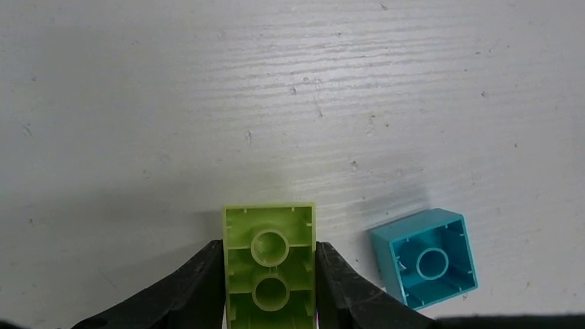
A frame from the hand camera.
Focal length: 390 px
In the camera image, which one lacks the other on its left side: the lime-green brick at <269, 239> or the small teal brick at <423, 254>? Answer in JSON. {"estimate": "the lime-green brick"}
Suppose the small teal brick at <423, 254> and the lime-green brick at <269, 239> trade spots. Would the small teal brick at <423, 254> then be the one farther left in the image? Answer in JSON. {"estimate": "yes"}
